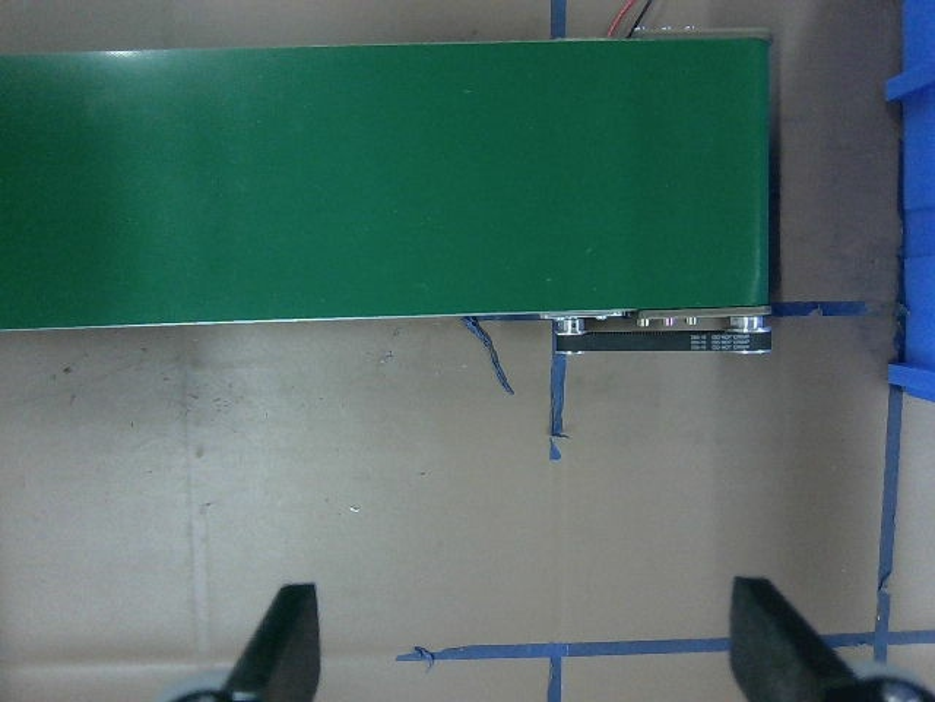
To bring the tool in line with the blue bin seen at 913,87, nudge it right.
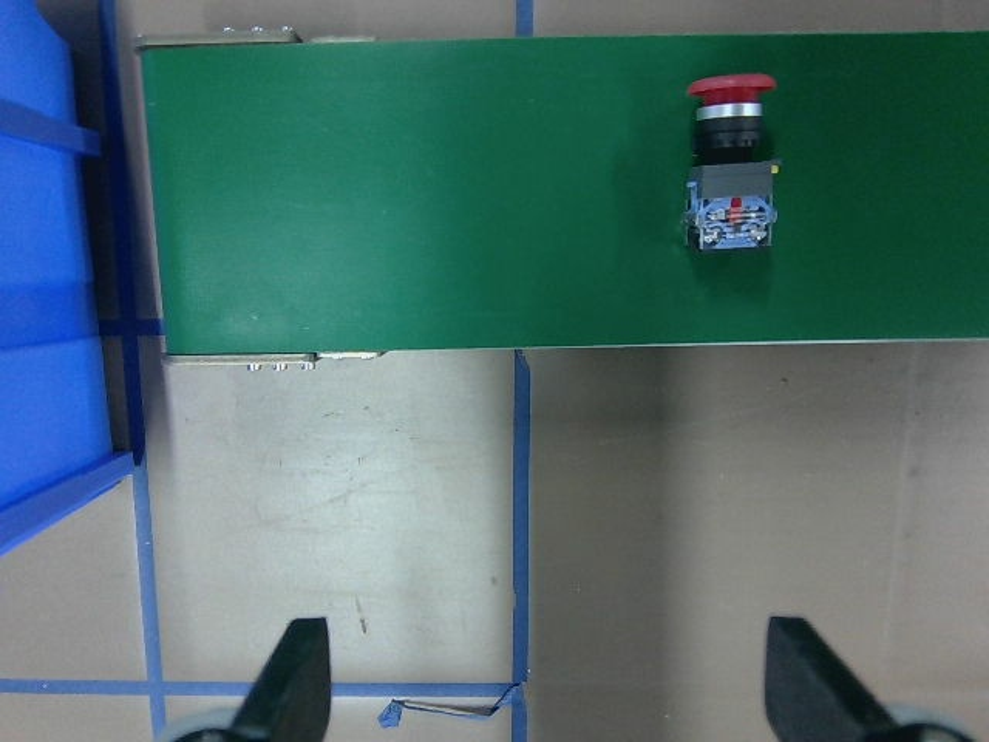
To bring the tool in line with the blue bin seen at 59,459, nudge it left.
